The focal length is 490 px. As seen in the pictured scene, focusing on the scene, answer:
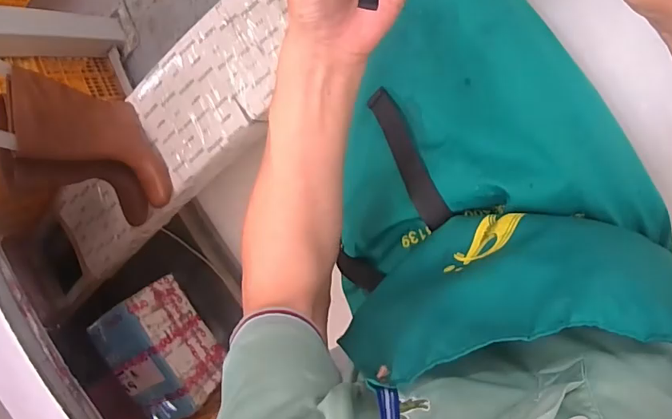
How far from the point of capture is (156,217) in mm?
1228

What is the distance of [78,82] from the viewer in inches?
49.31

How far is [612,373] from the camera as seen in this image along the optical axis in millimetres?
219

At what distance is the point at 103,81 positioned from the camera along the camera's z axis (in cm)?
136.4

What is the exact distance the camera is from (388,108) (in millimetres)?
464

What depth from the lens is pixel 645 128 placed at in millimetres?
434

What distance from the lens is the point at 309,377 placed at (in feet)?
0.960

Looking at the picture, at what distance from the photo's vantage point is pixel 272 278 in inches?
14.17

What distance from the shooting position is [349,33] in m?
0.282
